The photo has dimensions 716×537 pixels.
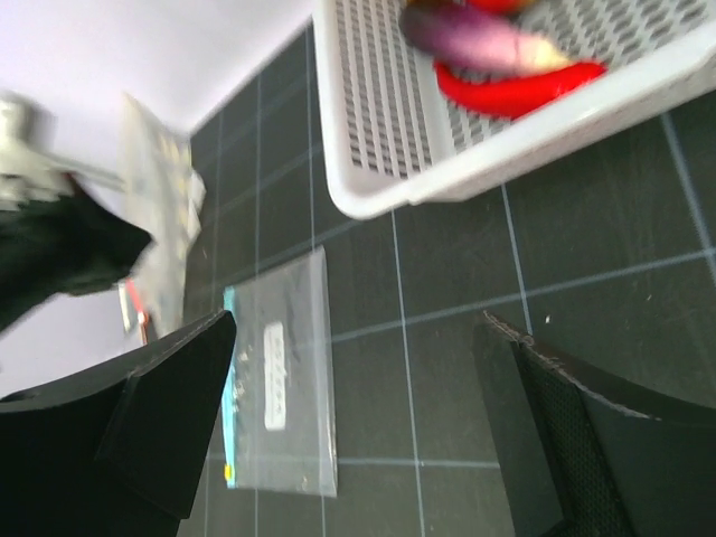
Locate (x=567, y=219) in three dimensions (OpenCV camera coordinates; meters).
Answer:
(0.137, -0.032, 0.286)

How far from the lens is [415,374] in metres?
0.346

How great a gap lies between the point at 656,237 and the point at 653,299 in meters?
0.036

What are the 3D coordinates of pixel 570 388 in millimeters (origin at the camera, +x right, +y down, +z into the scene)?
(42, 24, 87)

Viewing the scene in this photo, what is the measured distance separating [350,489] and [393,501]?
0.152 ft

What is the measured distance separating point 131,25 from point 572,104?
0.600 meters

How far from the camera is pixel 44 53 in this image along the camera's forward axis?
23.76 inches

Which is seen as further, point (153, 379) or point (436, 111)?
point (436, 111)

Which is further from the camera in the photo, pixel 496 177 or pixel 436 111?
pixel 436 111

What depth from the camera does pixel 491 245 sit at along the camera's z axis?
0.321 metres

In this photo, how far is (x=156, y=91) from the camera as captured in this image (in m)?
0.685

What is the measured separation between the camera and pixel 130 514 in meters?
0.087

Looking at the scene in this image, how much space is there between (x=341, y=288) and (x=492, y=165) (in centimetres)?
23.5

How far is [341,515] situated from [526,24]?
422 millimetres

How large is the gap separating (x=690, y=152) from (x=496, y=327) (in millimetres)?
205

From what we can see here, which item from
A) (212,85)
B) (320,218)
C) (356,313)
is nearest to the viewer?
(356,313)

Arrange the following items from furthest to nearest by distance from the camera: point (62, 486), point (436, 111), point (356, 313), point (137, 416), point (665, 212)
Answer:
1. point (356, 313)
2. point (436, 111)
3. point (665, 212)
4. point (137, 416)
5. point (62, 486)

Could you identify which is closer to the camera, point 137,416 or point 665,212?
point 137,416

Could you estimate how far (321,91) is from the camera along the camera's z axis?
12.71 inches

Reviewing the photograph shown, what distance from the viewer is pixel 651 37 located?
0.264 metres

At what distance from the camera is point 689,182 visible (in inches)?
9.56

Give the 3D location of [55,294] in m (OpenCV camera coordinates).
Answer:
(-0.220, 0.019, 0.314)

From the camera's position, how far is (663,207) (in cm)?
24.9
